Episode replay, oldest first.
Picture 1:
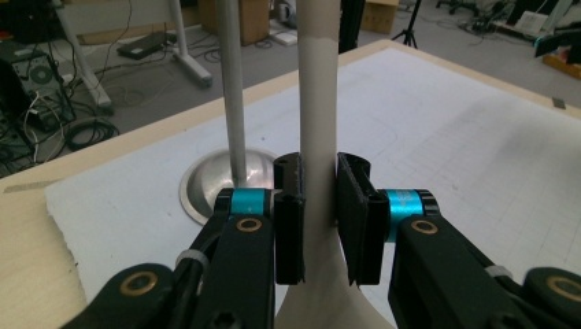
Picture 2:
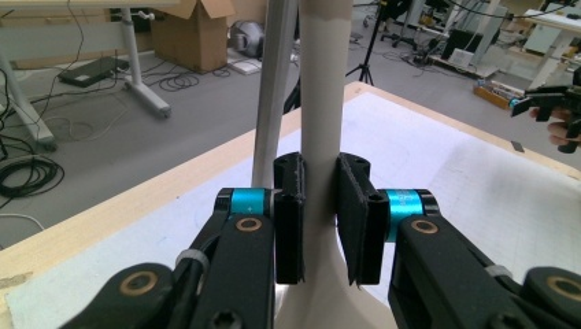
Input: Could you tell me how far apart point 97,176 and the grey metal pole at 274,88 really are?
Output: ~136.6 centimetres
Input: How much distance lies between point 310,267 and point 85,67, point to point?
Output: ~242.7 centimetres
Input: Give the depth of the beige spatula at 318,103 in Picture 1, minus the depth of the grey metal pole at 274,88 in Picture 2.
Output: -10.7 centimetres
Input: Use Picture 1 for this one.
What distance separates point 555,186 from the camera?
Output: ~42.9 centimetres
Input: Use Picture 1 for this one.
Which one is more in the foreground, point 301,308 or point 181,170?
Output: point 301,308
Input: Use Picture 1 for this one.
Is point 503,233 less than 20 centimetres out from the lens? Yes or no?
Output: no
